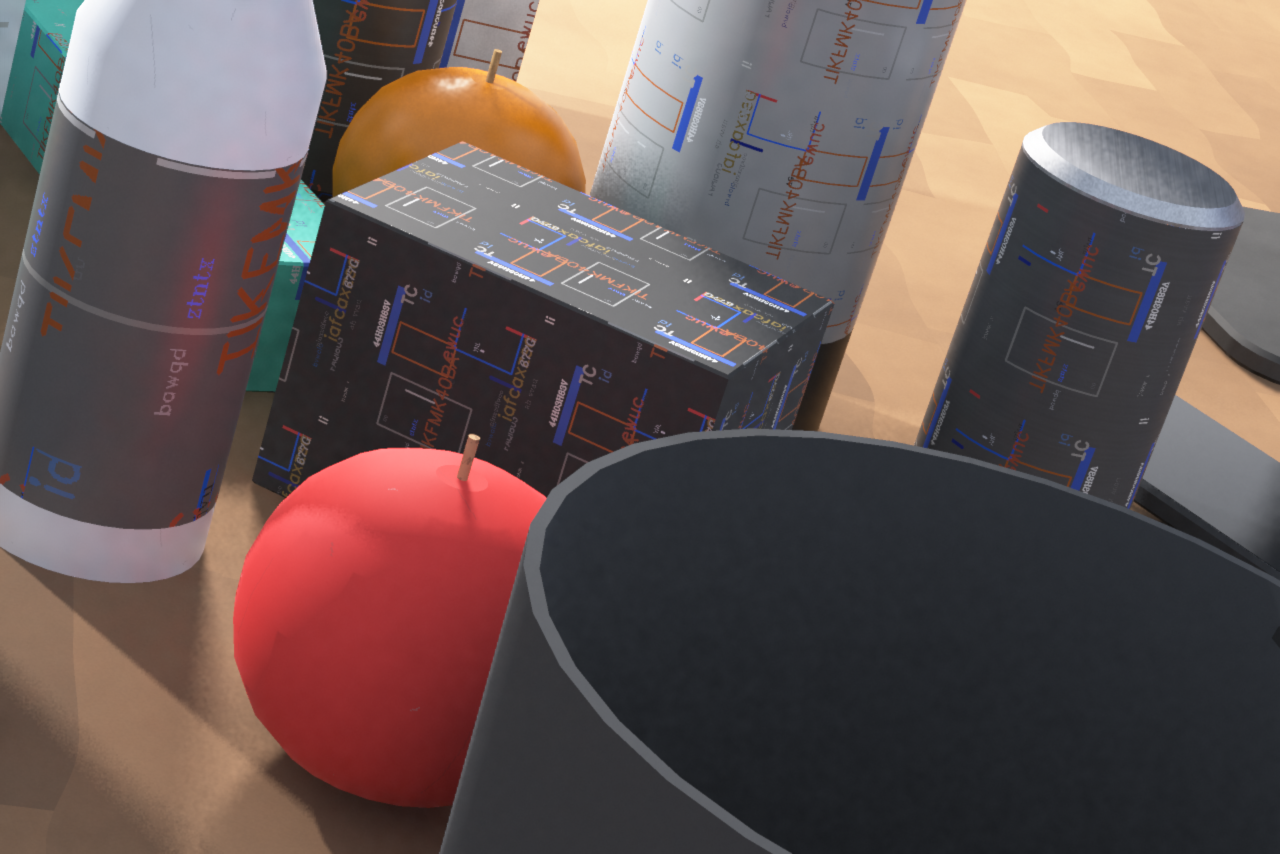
So how far away from us is the can at (1084,309) in this picture? 86.1 cm from the camera.
Estimate how far from the lens the box at (523,329) is. The depth is 77.1 cm.
Tell me how far it is between the point at (801,415) and the box at (523,329). Looks like 17.2 cm.
Depth to the point at (635,357), please. The camera is 76.1 cm from the point at (635,357).
Is the camera closer to the point at (727,416) than to the point at (801,415)? (yes/no) yes
